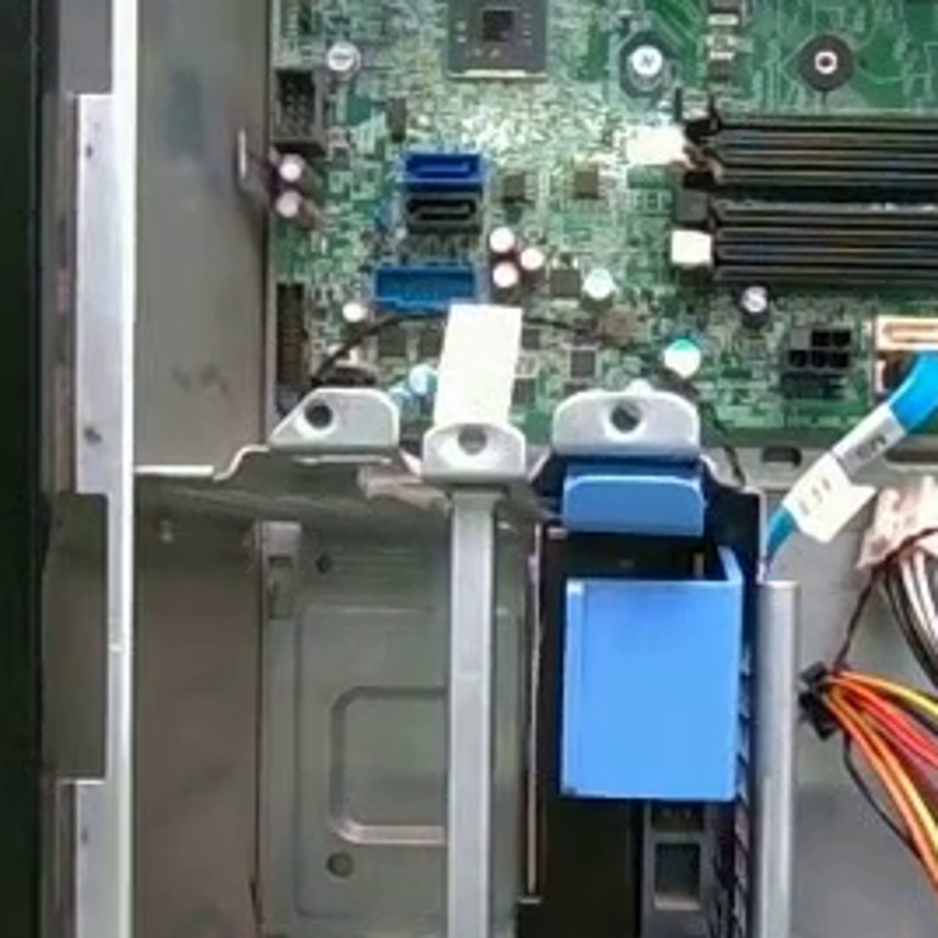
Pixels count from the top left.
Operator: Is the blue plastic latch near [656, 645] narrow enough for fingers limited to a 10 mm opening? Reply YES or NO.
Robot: NO.
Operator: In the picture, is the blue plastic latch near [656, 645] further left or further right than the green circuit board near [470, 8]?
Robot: right
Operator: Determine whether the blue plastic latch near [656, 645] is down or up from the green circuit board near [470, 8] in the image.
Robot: down
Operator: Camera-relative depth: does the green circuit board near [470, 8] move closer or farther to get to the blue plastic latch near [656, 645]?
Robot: closer
